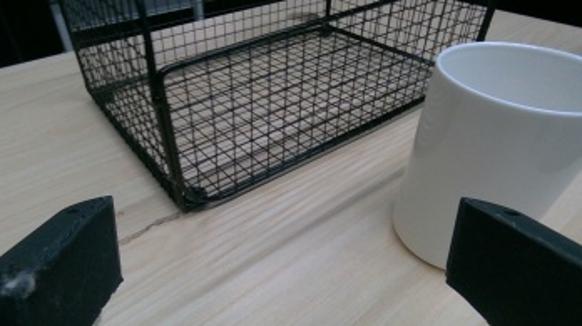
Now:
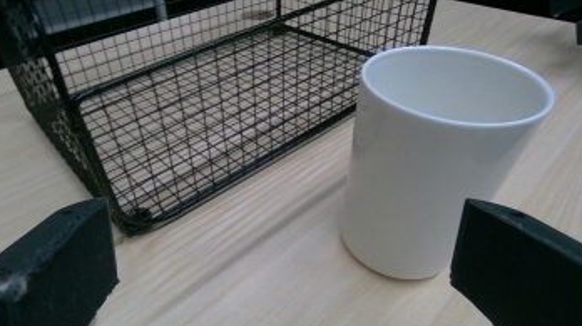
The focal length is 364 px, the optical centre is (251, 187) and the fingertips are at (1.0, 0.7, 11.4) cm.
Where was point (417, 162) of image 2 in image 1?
[488, 151]
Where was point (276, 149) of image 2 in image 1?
[327, 142]
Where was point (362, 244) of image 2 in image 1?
[415, 236]
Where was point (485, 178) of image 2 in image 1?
[550, 181]
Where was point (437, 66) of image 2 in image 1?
[513, 61]
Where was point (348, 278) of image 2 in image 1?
[400, 267]
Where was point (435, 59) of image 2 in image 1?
[511, 55]
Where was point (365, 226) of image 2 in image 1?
[423, 216]
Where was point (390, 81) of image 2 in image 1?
[466, 71]
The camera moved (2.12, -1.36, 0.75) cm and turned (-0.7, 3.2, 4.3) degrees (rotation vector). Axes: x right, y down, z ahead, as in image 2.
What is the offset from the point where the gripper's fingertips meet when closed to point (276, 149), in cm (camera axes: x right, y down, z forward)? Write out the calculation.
Same point in image 1: (327, 142)
Lens distortion: small
Corrected for the turn = (327, 142) rotated by (0.7, -3.2, -4.3) degrees = (302, 133)
Parallax in x = 302 - 276 = 26 px
Pixels from centre = 302 - 251 = 51 px
Depth = (focal length * move right - pixels from centre * move ahead) / parallax = (364 * 2.12 - 51 * 0.75) / 26 = (771.68 - 38.25) / 26 = 733.43 / 26 = 28.2 cm
Right of the camera = (x - centre x) * depth / focal length = (276 - 251) * 28.2 / 364 = 1.9 cm
Down from the camera = (y - centre y) * depth / focal length = (149 - 187) * 28.2 / 364 = -2.9 cm
From the fingertips = (right, down, depth) - fingertips = (1.9, -2.9, 28.2) - (1.0, 0.7, 11.4) = (0.9, -3.6, 16.8) cm
If I closed now, would that point be between the fingertips? no
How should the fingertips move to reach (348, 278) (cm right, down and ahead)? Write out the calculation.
Same point in image 1: (400, 267)
Lens distortion: small
Corrected for the turn = (400, 267) rotated by (0.7, -3.2, -4.3) degrees = (382, 250)
Parallax in x = 382 - 348 = 34 px
Pixels from centre = 382 - 251 = 131 px
Depth = (focal length * move right - pixels from centre * move ahead) / parallax = (364 * 2.12 - 131 * 0.75) / 34 = (771.68 - 98.25) / 34 = 673.43 / 34 = 19.8 cm
Right of the camera = (x - centre x) * depth / focal length = (348 - 251) * 19.8 / 364 = 5.3 cm
Down from the camera = (y - centre y) * depth / focal length = (278 - 187) * 19.8 / 364 = 5.0 cm
From the fingertips = (right, down, depth) - fingertips = (5.3, 5.0, 19.8) - (1.0, 0.7, 11.4) = (4.3, 4.3, 8.4) cm
If I closed now, would that point be between the fingertips? no
